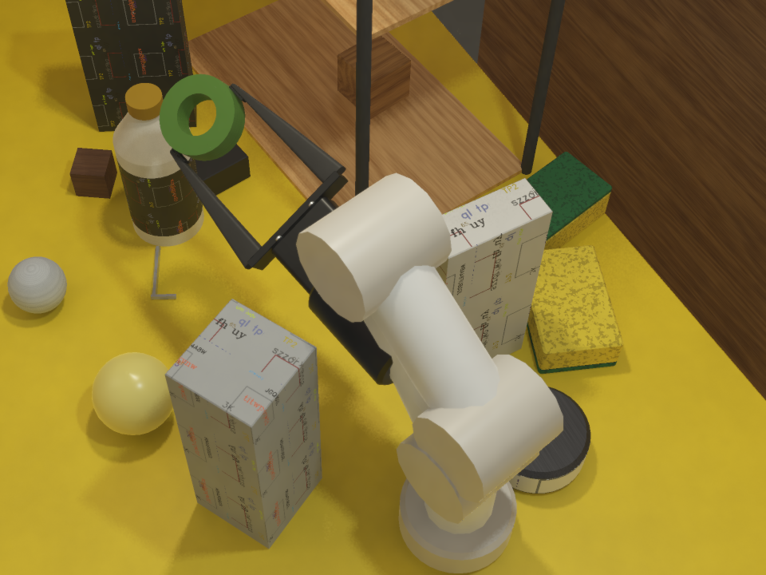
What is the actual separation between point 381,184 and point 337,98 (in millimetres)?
442

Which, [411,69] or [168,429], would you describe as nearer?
[168,429]

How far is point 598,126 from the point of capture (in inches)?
62.32

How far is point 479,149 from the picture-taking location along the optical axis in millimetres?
1138

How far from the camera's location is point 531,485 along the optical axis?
920mm

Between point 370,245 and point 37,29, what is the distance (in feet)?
2.190

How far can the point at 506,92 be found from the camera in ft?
5.840

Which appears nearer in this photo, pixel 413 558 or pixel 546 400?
pixel 546 400

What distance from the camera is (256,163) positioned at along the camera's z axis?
1.128m

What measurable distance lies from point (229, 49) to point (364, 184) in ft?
1.078

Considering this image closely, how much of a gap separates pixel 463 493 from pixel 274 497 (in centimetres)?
15.5

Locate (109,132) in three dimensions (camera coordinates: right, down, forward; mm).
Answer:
(-269, -153, 1146)

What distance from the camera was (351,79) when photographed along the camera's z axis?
114.1 centimetres

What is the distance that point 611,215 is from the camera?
1649 millimetres

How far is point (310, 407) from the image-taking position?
82.6 cm

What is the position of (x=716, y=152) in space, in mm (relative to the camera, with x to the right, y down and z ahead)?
(394, -159, 1373)

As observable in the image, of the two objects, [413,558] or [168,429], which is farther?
[168,429]

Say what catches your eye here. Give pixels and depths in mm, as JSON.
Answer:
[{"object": "sponge", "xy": [572, 313], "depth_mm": 993}, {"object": "cube", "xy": [383, 75], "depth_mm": 1121}]
